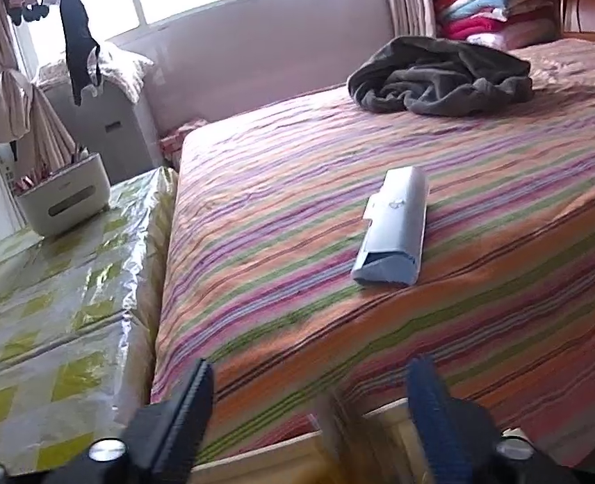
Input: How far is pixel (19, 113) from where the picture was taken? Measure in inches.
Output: 56.8
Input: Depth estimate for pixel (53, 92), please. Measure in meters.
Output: 1.736
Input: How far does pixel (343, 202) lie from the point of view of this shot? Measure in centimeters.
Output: 47.9
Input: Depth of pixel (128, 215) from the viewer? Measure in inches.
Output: 29.5
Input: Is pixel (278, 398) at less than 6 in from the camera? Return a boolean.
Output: false
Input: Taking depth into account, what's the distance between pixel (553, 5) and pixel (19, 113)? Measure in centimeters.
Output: 278.4
